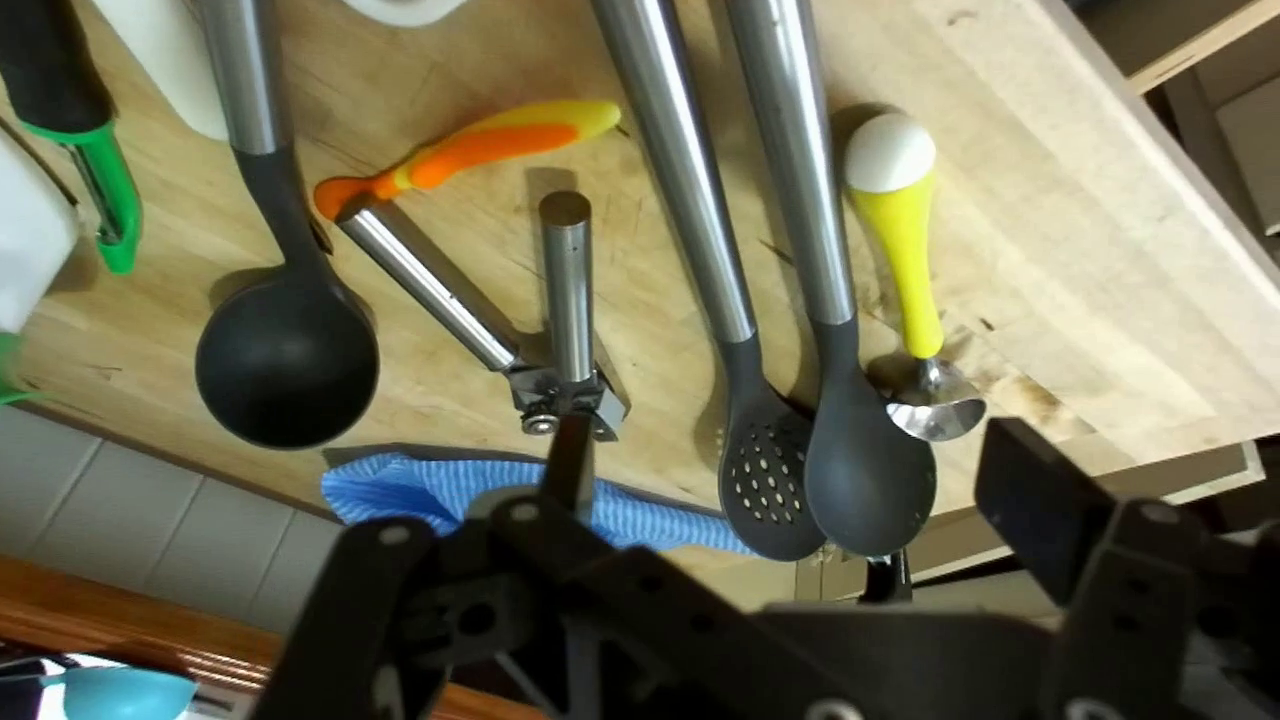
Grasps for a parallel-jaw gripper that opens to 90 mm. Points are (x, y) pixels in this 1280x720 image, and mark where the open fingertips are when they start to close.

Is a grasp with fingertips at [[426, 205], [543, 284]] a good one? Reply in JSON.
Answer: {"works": false, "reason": "too_narrow"}

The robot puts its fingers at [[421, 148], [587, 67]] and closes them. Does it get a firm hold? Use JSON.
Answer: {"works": false, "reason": "too_narrow"}

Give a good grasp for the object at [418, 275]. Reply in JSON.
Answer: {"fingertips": [[534, 268], [629, 296]]}

